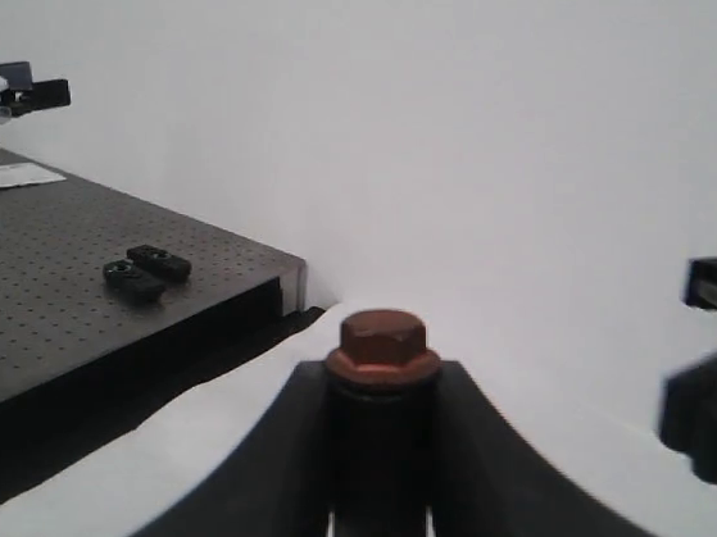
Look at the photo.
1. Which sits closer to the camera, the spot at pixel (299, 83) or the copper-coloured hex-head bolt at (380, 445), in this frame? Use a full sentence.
For the spot at pixel (299, 83) versus the copper-coloured hex-head bolt at (380, 445), closer to the camera is the copper-coloured hex-head bolt at (380, 445).
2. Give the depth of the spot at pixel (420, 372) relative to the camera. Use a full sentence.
In this image, the depth of the spot at pixel (420, 372) is roughly 0.106 m.
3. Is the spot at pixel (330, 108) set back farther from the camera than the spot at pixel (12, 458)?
Yes
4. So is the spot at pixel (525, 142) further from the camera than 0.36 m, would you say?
Yes
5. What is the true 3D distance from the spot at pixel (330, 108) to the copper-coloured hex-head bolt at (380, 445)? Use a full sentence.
The distance of the spot at pixel (330, 108) from the copper-coloured hex-head bolt at (380, 445) is about 0.763 m.
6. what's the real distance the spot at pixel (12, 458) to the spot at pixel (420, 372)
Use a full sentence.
The Euclidean distance from the spot at pixel (12, 458) to the spot at pixel (420, 372) measures 0.632 m.
